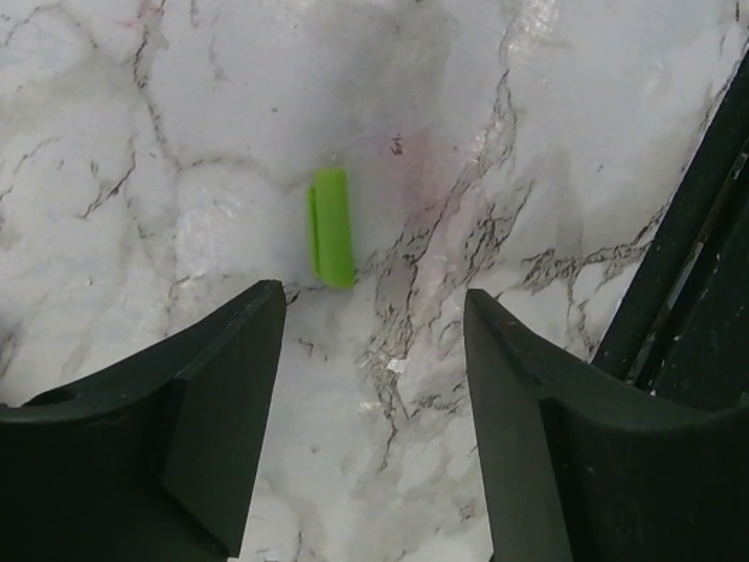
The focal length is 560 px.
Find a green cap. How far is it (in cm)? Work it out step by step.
Position in the image: (332, 227)
Edge pixels: (327, 167), (334, 286)
Span in the image = sqrt((334 - 327)**2 + (286 - 167)**2) = 119 px
True span ~ 4.2 cm
Distance from the camera = focal length * true span / span in the image = 560 * 4.2 / 119 = 19.8 cm
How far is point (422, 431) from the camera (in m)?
0.22
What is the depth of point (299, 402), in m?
0.21
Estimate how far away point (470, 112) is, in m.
0.20
